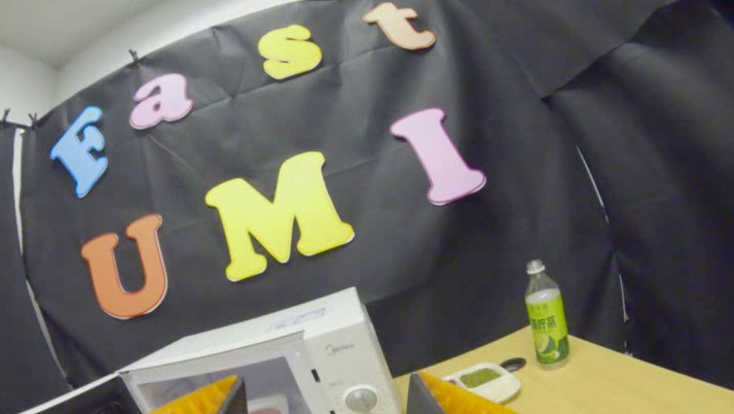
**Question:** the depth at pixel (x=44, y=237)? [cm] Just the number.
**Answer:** 67.3

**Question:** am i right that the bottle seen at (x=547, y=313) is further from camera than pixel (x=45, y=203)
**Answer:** No.

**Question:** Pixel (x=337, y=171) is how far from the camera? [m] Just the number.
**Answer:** 0.842

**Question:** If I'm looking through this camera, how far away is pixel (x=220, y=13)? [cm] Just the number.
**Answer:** 101.6

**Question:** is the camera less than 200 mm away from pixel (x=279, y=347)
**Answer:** No.

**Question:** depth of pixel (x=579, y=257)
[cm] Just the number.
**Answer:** 77.4

